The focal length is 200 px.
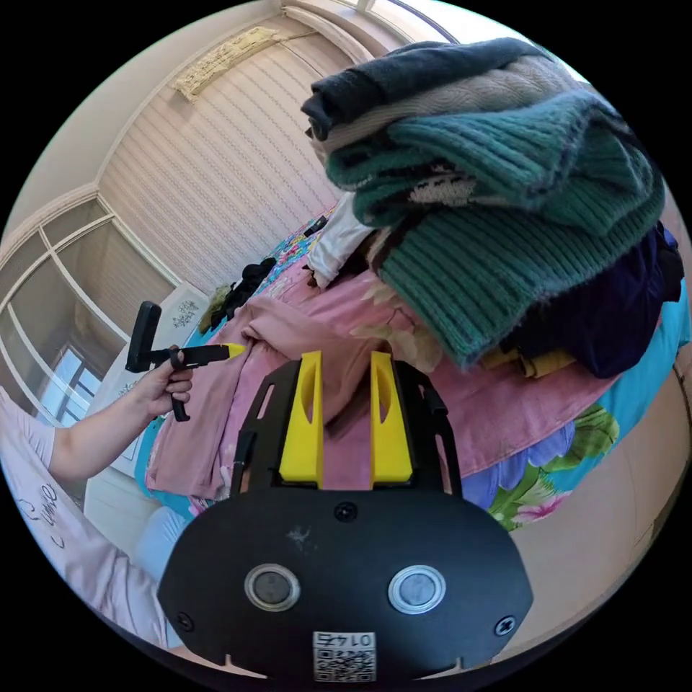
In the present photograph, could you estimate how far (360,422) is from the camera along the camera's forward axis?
20.8cm

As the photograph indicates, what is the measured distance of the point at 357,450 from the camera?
0.193m
